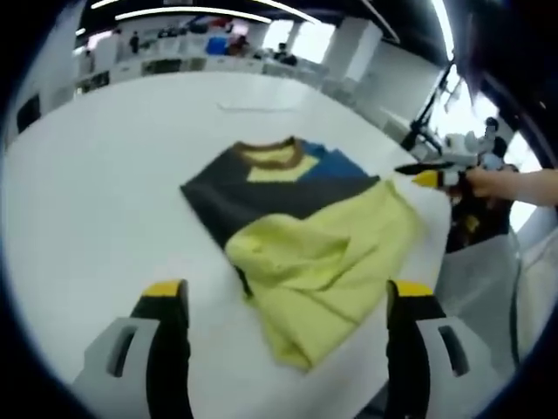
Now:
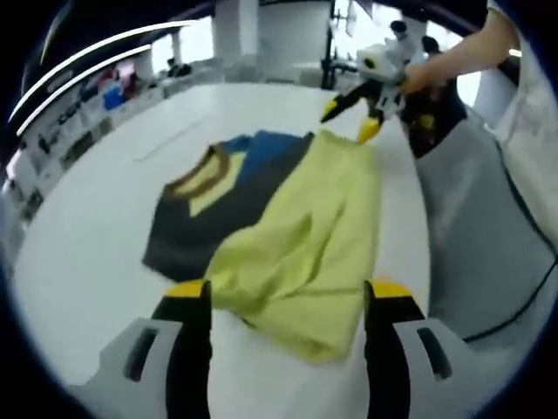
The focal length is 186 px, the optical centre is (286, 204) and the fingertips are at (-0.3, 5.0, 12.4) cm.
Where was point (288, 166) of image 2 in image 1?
[348, 191]
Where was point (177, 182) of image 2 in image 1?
[250, 146]
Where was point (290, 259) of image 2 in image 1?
[316, 263]
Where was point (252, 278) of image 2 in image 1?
[280, 256]
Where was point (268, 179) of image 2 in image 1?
[328, 192]
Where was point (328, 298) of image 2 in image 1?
[326, 314]
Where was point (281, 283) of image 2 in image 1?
[299, 277]
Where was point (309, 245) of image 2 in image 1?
[336, 262]
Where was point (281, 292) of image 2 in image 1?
[294, 284]
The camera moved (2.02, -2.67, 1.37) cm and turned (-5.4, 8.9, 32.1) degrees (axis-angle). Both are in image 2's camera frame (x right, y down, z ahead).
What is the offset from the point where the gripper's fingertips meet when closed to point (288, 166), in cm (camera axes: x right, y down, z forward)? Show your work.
Same point in image 1: (348, 191)
Lens distortion: too large to triangulate
Depth by eye ≈ 28.0 cm
Right of the camera = (x - centre x) · depth / focal length = (288 - 286) · 28.0 / 186 = 0.3 cm
Down from the camera = (y - centre y) · depth / focal length = (166 - 204) · 28.0 / 186 = -5.7 cm
Offset = (right, down, depth) - fingertips = (0.3, -5.7, 28.0) - (-0.3, 5.0, 12.4) = (0.6, -10.7, 15.6) cm
If I closed now, would that point be between the fingertips? no
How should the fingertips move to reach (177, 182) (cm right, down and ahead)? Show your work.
Same point in image 1: (250, 146)
Lens distortion: too large to triangulate
Depth by eye ≈ 25.6 cm
Right of the camera ≈ -17.2 cm
Down from the camera ≈ -3.6 cm
Offset = (right, down, depth) - fingertips = (-17.2, -3.6, 25.6) - (-0.3, 5.0, 12.4) = (-16.9, -8.6, 13.2) cm
If I closed now, would that point be between the fingertips? no
